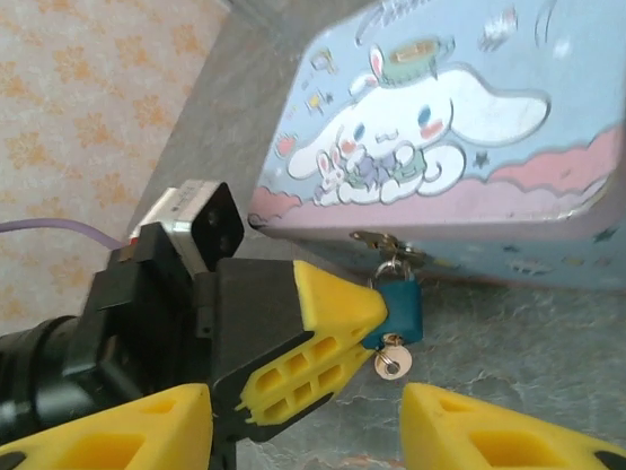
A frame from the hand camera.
camera depth of the surface at (546, 318) (mm) ... 183
the surface at (423, 270) vs the surface at (576, 113) nearer ... surface at (576, 113)
the surface at (467, 281) depth (mm) ... 215
the surface at (431, 12) camera distance (mm) ... 194
range to the surface at (303, 158) (mm) ... 223
